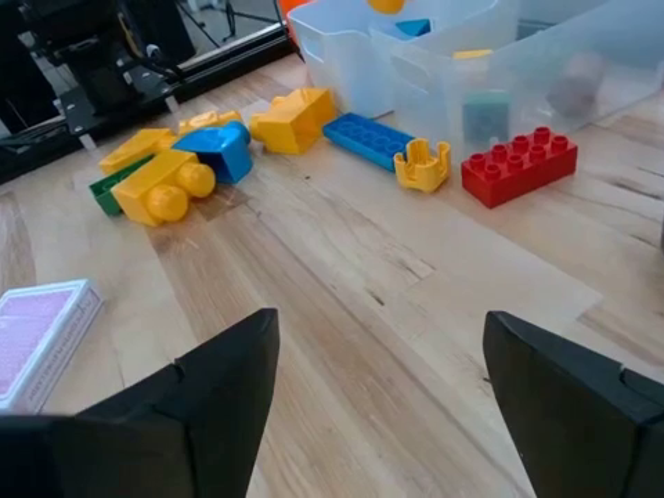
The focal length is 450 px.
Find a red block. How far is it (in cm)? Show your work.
Pixel: (526, 163)
Opposite edges: (464, 189), (573, 143)
Apparent size = √((573 − 464)² + (189 − 143)²) = 118 px
Real size ≈ 7.0 cm
Depth = focal length × real size ÷ apparent size = 450 × 7.0 ÷ 118 = 26.7 cm
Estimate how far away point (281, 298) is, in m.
0.267
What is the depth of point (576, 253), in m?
0.238
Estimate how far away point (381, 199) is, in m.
0.316
